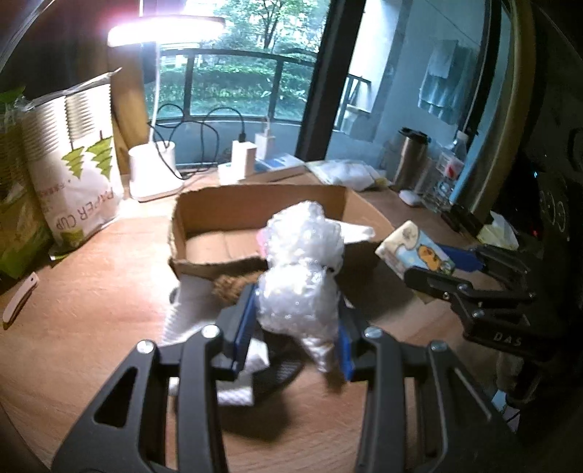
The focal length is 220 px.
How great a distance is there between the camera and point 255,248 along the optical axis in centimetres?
29.4

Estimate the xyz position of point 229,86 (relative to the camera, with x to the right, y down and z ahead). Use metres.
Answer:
(-0.160, -0.394, 0.482)

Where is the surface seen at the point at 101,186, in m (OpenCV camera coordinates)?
(-0.262, -0.067, 0.224)

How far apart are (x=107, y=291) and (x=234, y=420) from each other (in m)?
0.197

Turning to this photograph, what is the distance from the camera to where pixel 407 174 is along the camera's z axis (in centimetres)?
51.0

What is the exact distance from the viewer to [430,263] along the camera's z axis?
0.150 meters

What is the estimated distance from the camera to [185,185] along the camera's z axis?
15.24 inches

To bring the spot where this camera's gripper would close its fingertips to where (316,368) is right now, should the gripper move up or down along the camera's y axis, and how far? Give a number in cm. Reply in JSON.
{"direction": "down", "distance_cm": 9.5}

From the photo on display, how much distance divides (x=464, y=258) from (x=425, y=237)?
0.045 m

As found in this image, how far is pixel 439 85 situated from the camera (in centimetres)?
119.9

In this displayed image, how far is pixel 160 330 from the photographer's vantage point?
18.0cm

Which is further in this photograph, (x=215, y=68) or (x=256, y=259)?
(x=215, y=68)

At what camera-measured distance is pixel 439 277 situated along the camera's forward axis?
131 mm

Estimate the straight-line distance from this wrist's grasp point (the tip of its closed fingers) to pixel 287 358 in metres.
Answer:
0.101

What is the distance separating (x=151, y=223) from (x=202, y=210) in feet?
0.310

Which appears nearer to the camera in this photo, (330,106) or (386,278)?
(386,278)

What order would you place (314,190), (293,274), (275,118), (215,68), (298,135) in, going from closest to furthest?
(293,274)
(314,190)
(215,68)
(275,118)
(298,135)

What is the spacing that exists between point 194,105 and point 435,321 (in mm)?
698

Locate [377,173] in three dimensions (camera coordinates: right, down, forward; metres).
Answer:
(0.218, -0.153, 0.510)

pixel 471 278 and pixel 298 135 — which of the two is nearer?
pixel 471 278

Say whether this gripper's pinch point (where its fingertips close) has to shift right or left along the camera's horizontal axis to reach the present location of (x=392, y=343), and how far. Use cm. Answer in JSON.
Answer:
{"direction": "right", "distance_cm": 3.9}

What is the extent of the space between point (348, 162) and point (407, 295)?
0.355m

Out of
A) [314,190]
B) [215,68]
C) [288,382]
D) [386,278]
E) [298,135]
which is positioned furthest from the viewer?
[298,135]

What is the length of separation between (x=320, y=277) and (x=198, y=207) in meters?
0.231

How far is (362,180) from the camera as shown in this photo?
48.0 cm

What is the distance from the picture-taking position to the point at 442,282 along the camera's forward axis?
12.8 centimetres

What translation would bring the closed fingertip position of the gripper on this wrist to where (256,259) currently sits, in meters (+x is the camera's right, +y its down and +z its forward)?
(-0.028, -0.013, 0.057)
